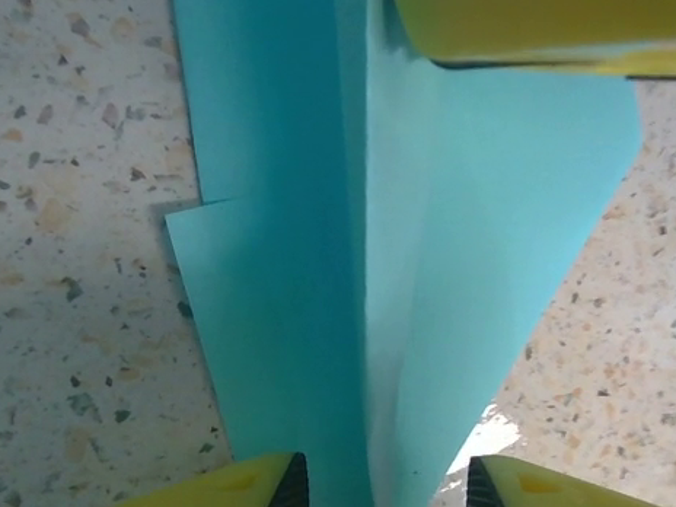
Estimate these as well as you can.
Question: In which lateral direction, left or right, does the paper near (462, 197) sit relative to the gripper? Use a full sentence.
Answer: Relative to the gripper, the paper near (462, 197) is on the right.

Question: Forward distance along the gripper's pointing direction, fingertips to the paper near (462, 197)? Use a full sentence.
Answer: The approach depth from the fingertips to the paper near (462, 197) is about 4.0 centimeters.

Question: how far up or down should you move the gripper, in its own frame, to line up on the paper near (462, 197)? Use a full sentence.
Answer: In gripper coordinates, the vertical correction needed to align with the paper near (462, 197) is 3.5 centimeters up.

